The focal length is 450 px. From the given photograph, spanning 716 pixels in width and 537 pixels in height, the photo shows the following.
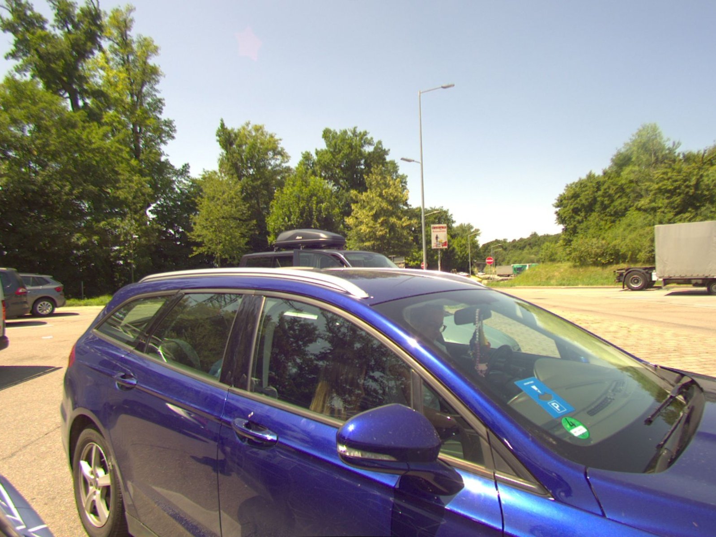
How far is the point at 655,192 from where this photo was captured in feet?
124

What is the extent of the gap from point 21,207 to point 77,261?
4664 mm

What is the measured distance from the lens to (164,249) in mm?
37780

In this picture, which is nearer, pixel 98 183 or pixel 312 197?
pixel 98 183

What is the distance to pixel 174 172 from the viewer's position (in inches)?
1679

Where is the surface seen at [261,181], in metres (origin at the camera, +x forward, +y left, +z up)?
(51.76, 11.23, 9.75)

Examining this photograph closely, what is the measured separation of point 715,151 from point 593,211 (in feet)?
35.6

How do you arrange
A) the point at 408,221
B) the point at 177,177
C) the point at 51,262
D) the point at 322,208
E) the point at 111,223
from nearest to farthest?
the point at 408,221, the point at 111,223, the point at 51,262, the point at 322,208, the point at 177,177

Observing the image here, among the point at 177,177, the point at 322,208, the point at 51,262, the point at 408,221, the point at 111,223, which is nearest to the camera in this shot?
the point at 408,221

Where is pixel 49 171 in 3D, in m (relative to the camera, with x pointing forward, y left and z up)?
(24.69, 17.12, 5.27)

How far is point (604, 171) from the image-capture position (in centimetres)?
4937

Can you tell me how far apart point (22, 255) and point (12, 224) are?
2.00 metres

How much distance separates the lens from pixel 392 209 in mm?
24445

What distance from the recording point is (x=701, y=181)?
35085 millimetres

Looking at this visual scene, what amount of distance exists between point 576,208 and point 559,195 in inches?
131

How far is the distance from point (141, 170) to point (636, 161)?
44.2 m

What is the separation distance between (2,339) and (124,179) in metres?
25.4

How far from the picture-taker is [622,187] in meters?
48.0

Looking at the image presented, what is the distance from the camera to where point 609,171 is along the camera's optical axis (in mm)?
57002

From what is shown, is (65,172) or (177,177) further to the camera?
(177,177)

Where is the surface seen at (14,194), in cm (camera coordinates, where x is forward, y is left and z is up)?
(2626, 2034, 422)

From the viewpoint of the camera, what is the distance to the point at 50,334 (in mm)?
11448
